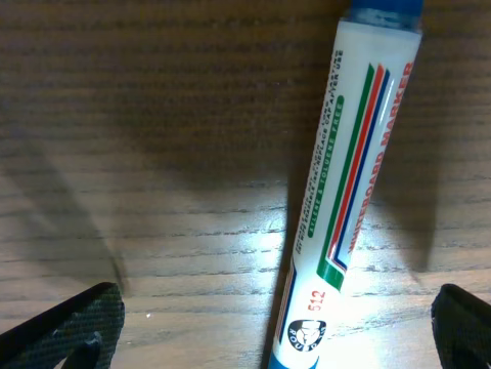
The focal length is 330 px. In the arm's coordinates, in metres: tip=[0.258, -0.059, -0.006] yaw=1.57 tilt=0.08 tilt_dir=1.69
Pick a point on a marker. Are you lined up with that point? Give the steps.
Marker: pixel (378, 34)
Going straight down, the gripper lands at: (268, 287)
Error right in the picture ≈ 0.019 m
Error up in the picture ≈ 0.071 m
Picture right, in the arm's axes = (cos(yaw), sin(yaw)) = (cos(1.57), sin(1.57)) = (0.001, 1.000)
Picture up, in the arm's axes = (-sin(yaw), cos(yaw)) = (-1.000, 0.001)
Move = error right × picture right + error up × picture up = 0.019 × (0.001, 1.000) + 0.071 × (-1.000, 0.001) = (-0.071, 0.019) m
Target = tip + move = (0.258, -0.059) + (-0.071, 0.019) = (0.187, -0.040) m
Length of the move = √((-0.071)² + 0.019²) = 0.073 m
Lined up (within 0.02 m)? 0.073 ≥ 0.02, so no
